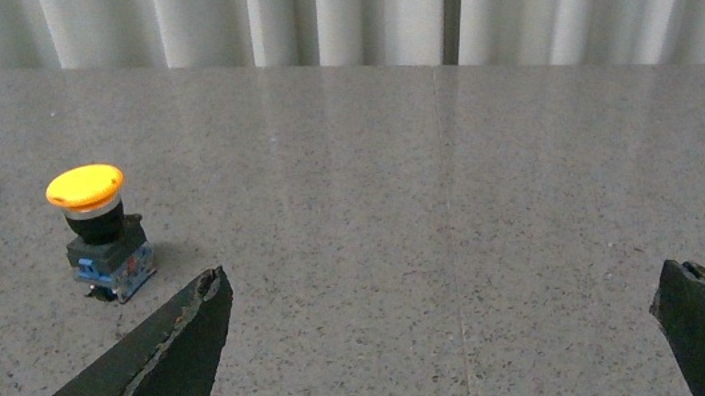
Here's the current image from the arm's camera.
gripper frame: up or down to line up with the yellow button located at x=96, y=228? down
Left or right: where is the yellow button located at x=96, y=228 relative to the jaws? left
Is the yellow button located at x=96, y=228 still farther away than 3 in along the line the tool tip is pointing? yes
